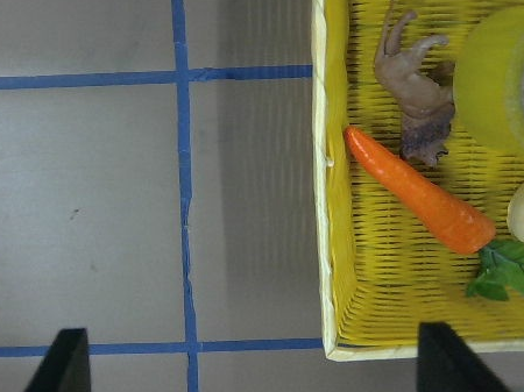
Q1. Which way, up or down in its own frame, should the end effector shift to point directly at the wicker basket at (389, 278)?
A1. The gripper should go down.

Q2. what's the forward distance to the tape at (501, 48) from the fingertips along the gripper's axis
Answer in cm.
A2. It's 20.5 cm.

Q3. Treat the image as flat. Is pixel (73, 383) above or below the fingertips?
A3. In the image, pixel (73, 383) is below the fingertips.

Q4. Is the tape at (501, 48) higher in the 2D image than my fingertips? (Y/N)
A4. Y.

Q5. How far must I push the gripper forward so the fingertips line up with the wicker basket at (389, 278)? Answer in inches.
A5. That'd be 10.8 in.

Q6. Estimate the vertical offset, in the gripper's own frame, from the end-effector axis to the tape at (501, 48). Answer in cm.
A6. Shift 10.0 cm up.

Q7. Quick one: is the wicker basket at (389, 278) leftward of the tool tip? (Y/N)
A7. N.

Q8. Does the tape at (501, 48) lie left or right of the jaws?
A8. Right, no doubt.

